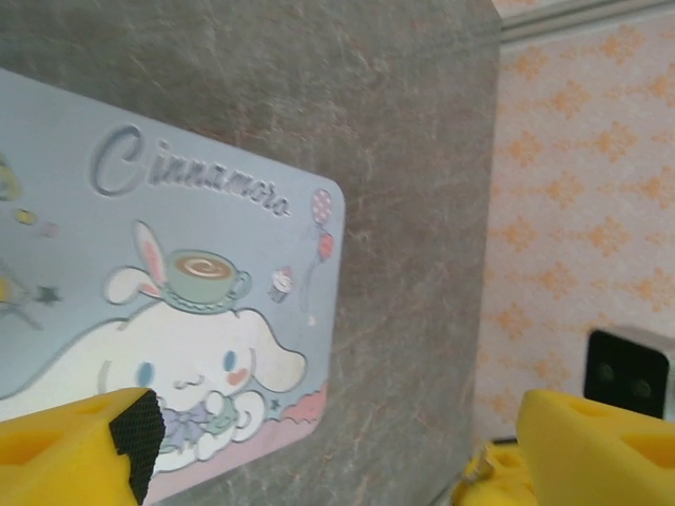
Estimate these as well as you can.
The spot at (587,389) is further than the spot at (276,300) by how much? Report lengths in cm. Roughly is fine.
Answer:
3 centimetres
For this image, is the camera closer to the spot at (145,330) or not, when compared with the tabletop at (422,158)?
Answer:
Yes
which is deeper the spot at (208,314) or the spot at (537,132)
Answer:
The spot at (537,132)
